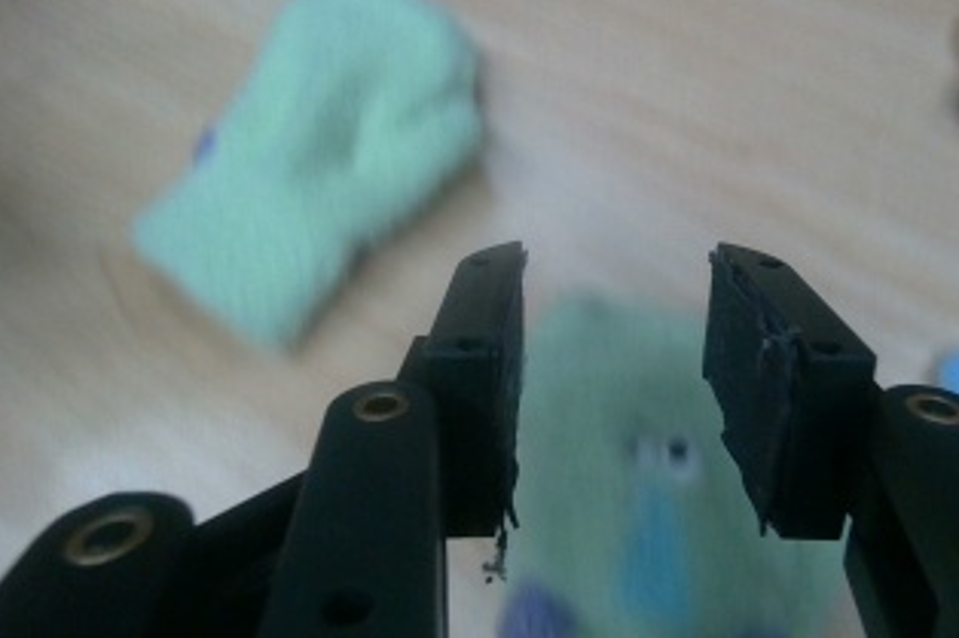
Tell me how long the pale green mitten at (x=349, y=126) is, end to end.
~10.8 cm

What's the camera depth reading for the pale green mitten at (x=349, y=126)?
~18.5 cm

